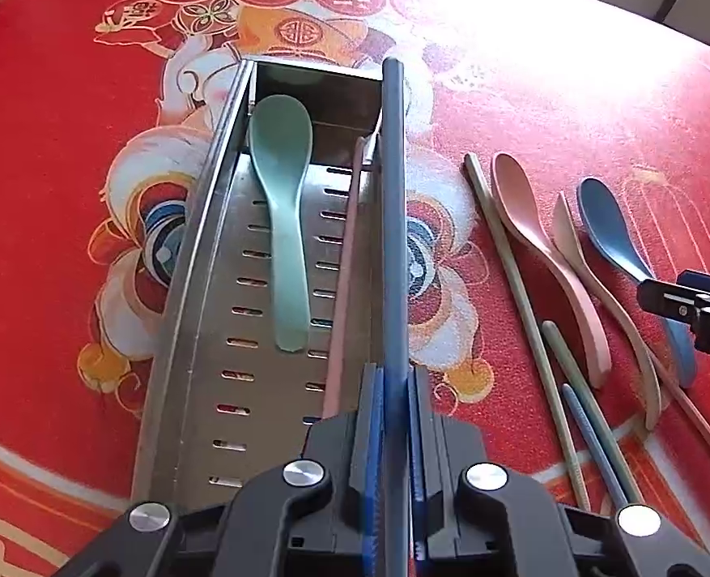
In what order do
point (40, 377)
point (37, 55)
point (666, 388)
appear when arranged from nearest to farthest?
point (40, 377) < point (666, 388) < point (37, 55)

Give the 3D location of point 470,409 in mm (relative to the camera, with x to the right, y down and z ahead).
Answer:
(54, 58, 227)

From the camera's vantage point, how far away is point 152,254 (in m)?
0.236

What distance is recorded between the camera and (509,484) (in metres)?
0.073

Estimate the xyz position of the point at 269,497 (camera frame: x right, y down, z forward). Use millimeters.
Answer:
(-14, 32, 72)

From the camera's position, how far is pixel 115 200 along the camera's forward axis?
0.246 meters

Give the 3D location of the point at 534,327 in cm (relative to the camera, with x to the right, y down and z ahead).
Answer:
(9.3, 2.2, 24.9)

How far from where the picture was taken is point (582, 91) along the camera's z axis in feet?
1.255

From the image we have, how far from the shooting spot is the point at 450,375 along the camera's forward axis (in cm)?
23.4

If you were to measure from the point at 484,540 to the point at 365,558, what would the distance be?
1.8 cm

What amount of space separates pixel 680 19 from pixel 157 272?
5.576 feet

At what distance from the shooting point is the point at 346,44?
348 mm

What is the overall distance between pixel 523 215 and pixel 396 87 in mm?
153

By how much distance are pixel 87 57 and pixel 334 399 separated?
29.4 cm

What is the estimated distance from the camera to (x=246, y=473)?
0.195 m

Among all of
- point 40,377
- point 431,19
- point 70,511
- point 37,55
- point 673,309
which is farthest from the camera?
point 431,19

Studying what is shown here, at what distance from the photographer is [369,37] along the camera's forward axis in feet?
1.172

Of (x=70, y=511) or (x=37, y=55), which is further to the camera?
(x=37, y=55)

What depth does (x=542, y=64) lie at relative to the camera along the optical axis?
1.279ft

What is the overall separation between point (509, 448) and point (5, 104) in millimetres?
373

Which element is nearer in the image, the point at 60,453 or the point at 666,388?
the point at 60,453

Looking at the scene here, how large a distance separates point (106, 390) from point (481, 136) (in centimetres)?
27.6

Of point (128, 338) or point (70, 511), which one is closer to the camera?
point (70, 511)
